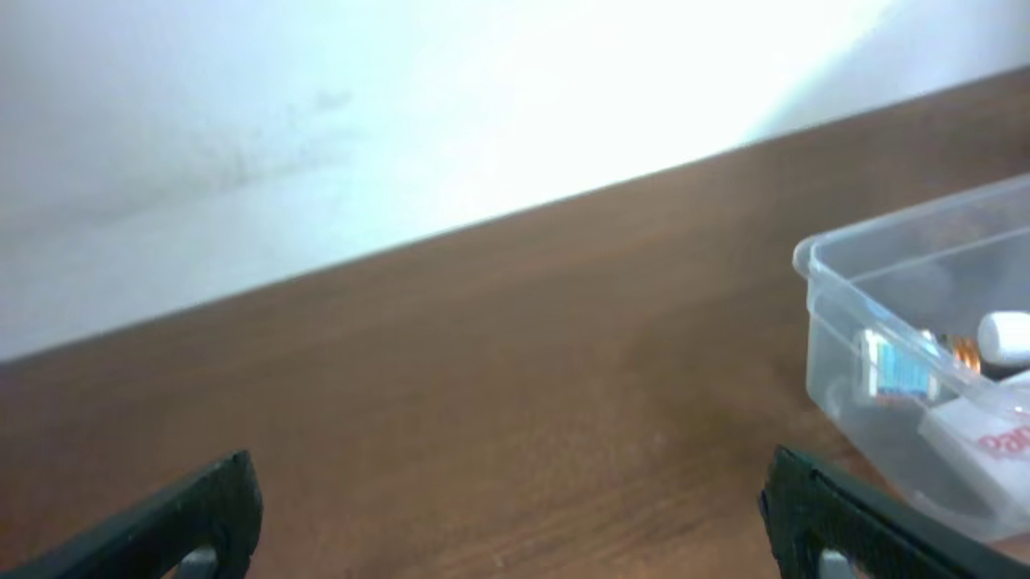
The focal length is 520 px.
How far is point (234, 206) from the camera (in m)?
0.545
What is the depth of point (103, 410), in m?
0.454
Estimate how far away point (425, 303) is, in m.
0.493
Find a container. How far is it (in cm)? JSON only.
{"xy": [910, 272], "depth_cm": 29.6}
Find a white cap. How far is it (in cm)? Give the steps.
Location: (1003, 335)
Opposite edges: (1003, 312), (1003, 364)
Size in the image = 364 − 312 = 52 px
Physical size ≈ 2.9 cm
Distance = focal length × physical size / size in the image = 520 × 2.9 / 52 = 29.0 cm
